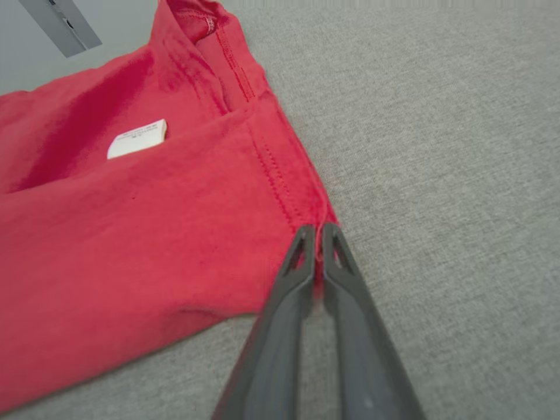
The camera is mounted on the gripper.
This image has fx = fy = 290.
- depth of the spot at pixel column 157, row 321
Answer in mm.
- 104 mm from the camera.
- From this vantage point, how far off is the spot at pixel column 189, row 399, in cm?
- Roughly 9.7 cm.
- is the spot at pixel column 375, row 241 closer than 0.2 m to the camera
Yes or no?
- Yes.
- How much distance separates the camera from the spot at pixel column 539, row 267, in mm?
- Estimated at 91 mm.
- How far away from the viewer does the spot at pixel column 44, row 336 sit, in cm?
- The camera is 10.9 cm from the spot at pixel column 44, row 336.
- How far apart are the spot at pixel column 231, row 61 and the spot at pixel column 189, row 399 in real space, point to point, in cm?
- It's about 18.4 cm.
